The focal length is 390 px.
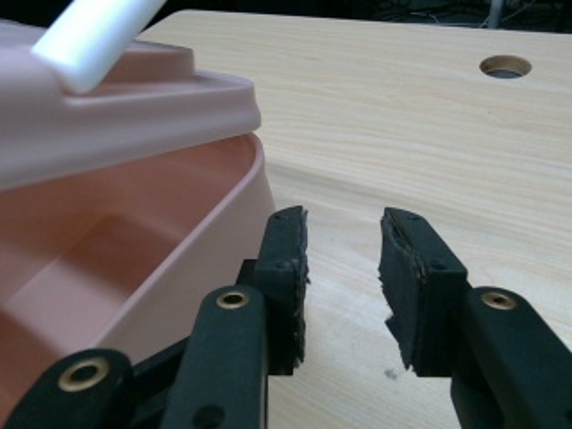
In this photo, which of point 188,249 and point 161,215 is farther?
point 161,215

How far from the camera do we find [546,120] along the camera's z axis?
1.059 feet

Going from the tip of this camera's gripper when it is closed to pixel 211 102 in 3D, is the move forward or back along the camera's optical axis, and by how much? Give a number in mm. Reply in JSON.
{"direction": "forward", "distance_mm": 50}

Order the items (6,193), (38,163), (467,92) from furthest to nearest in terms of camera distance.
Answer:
(467,92) > (6,193) > (38,163)

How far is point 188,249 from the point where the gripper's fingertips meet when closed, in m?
0.056

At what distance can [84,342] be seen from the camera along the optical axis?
0.265 m

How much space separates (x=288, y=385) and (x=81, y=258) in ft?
0.653

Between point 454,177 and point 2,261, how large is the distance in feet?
1.127

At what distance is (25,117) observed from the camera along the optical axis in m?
0.112

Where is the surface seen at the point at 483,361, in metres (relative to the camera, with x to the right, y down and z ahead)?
(0.032, 0.024, 0.060)

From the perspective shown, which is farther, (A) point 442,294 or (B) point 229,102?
(B) point 229,102

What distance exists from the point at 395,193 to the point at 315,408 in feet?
0.550

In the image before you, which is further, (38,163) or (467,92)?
(467,92)

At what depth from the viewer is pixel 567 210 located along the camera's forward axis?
0.259 metres

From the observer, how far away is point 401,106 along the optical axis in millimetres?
376

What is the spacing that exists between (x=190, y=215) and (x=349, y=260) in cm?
12.2

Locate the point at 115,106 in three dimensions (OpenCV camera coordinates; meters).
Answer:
(-0.056, -0.035, 0.130)

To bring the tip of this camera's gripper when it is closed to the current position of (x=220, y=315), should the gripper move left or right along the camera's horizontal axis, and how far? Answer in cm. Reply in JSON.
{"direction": "left", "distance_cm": 2.7}

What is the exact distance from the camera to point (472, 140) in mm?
324

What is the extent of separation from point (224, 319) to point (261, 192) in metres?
0.103

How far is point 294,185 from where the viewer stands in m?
0.331

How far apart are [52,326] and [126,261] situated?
63mm

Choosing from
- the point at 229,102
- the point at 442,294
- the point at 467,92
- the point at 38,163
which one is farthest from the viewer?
the point at 467,92

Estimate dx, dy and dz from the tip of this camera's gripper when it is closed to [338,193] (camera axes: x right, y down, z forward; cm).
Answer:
(2.7, -2.3, 20.2)

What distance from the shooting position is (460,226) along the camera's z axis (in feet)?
0.884

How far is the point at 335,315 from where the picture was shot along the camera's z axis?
0.801 ft

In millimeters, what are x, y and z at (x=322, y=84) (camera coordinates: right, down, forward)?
(41, -143, 428)
